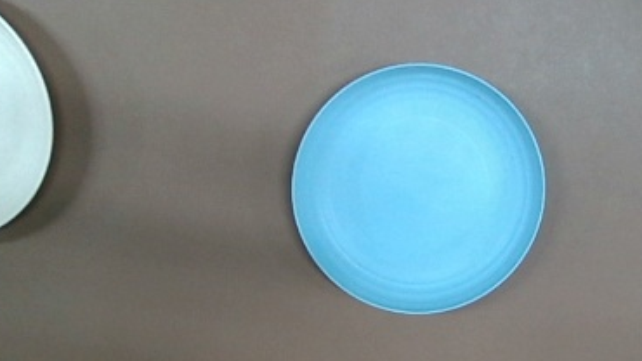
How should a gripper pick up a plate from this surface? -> Grip it by the rim.
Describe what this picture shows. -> A round blue plate rests on a plain brown surface, with part of a pale, round plate-like object at the left edge.
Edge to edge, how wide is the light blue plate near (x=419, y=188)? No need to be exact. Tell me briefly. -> Probably around 205 mm.
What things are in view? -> A blue plate and part of a pale round object, on a brown surface.
